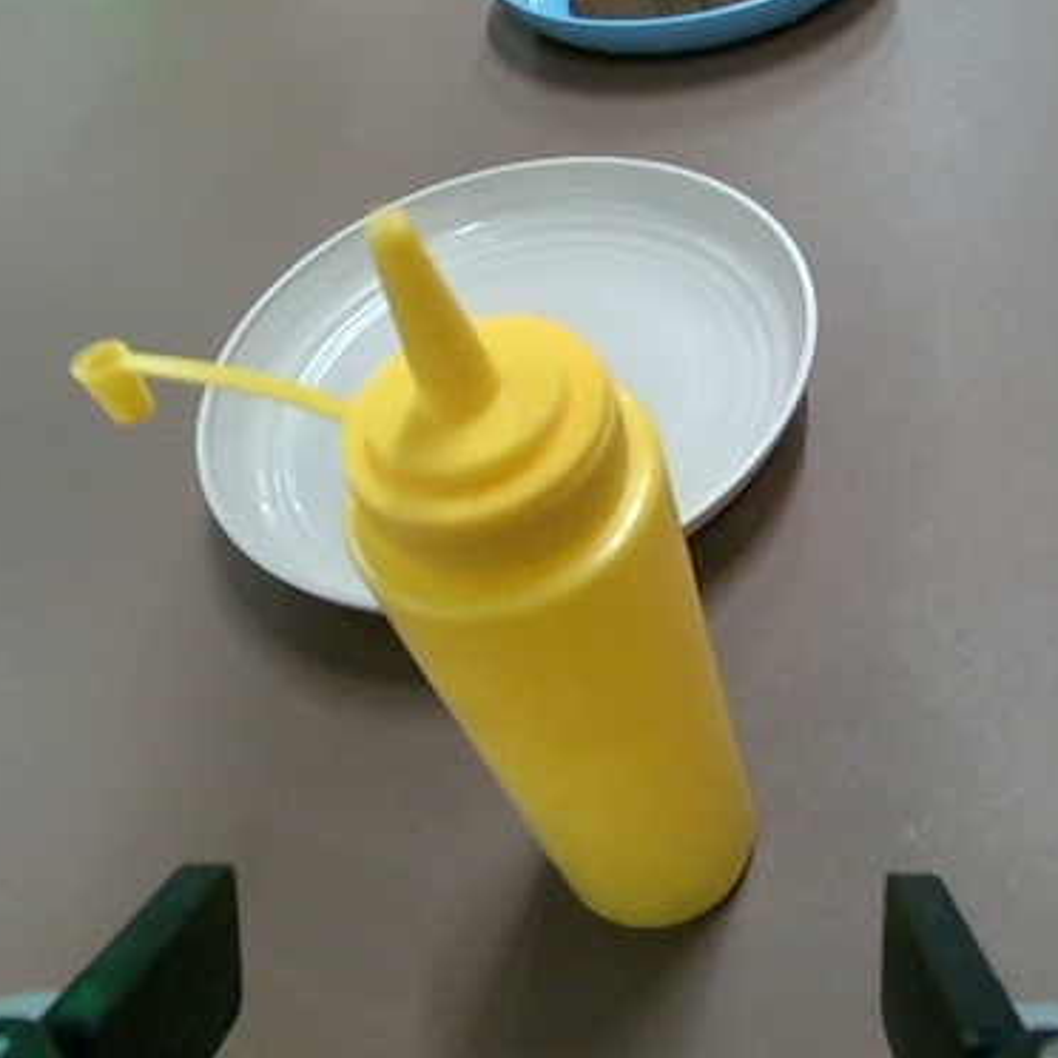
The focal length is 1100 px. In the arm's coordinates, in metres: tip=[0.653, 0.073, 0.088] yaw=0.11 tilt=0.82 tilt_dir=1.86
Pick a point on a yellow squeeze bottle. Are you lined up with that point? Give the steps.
Yellow squeeze bottle: pixel (550, 638)
Spot straight below the gripper: (672, 1039)
Offset right in the picture ≈ 0.005 m (measured in the arm's xy plane; from this camera angle, the point appears left of the landing spot)
Offset up in the picture ≈ 0.022 m
Picture right, in the arm's axes = (cos(yaw), sin(yaw)) = (cos(0.11), sin(0.11)) = (0.994, 0.110)
Picture up, in the arm's axes = (-sin(yaw), cos(yaw)) = (-0.110, 0.994)
Move = offset right * picture right + offset up * picture up = 0.005 * (0.994, 0.110) + 0.022 * (-0.110, 0.994) = (0.003, 0.022) m
Goal = tip + move = (0.653, 0.073) + (0.003, 0.022) = (0.656, 0.095) m
Length of the move = sqrt(0.003^2 + 0.022^2) = 0.022 m
Lined up (within 0.02 m)? 0.022 >= 0.02, so no
